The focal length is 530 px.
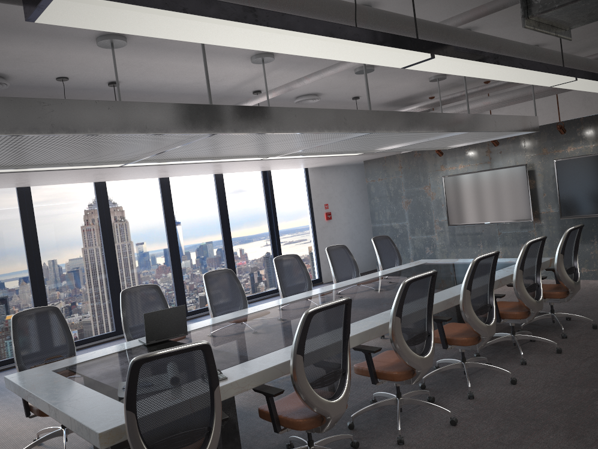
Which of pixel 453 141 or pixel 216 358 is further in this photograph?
pixel 453 141

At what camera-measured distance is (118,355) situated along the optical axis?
4.29m

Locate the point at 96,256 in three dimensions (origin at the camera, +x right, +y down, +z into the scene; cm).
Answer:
(-324, 50, 852)

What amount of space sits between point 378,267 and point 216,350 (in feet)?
26.0

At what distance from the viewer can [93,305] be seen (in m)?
8.43

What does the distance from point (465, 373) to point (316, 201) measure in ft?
23.9

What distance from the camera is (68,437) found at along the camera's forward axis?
467 cm

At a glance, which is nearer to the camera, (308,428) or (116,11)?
(116,11)

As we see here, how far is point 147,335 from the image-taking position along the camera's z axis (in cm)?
447

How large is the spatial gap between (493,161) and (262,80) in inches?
189

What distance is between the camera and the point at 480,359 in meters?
4.93

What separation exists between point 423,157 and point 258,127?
7.21 m

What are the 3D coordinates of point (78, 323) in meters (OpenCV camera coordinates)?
(-3.43, 1.54, 8.27)

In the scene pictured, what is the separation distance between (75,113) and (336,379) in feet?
7.16

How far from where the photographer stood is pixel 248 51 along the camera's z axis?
5.35 meters

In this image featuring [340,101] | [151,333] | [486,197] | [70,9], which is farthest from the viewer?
[486,197]

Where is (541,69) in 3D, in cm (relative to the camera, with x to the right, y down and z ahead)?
(174, -110, 381)

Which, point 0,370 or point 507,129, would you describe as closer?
point 507,129

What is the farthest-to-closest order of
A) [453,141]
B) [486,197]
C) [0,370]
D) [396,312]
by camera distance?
[486,197]
[0,370]
[453,141]
[396,312]

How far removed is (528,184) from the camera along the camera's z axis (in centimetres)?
880

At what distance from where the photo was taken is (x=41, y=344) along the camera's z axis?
452 centimetres

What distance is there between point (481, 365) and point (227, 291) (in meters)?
2.70

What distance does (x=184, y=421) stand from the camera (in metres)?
2.73
